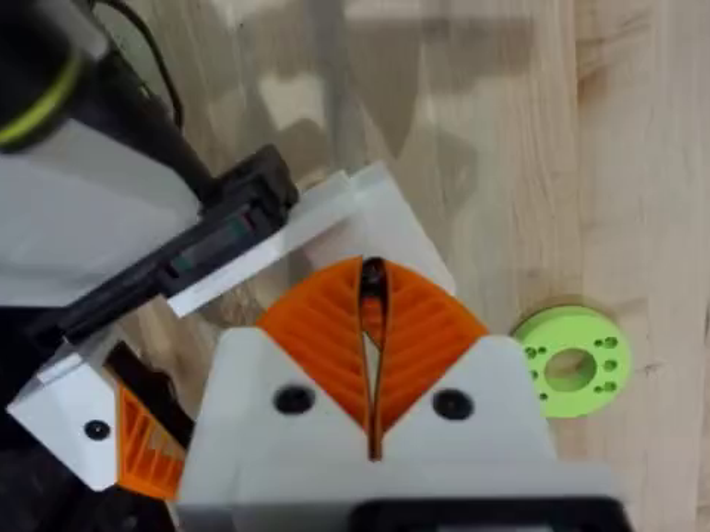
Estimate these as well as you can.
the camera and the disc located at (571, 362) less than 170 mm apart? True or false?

False

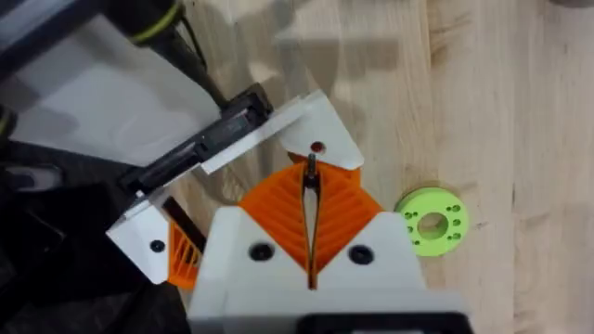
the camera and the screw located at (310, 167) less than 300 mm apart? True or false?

True

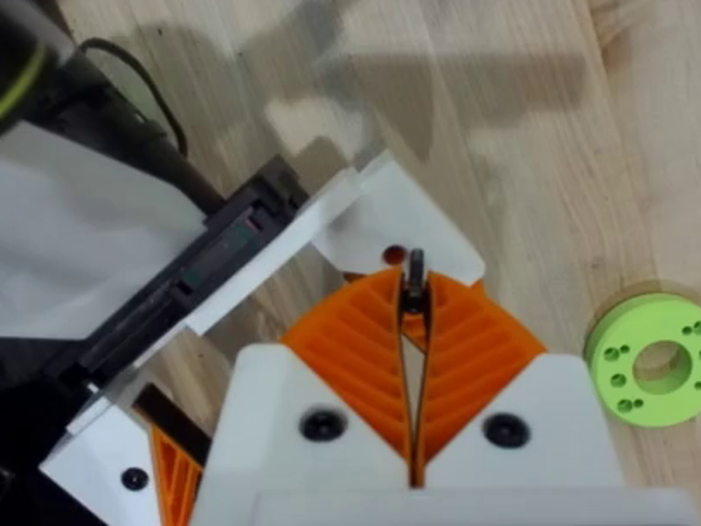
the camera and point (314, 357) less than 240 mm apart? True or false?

True

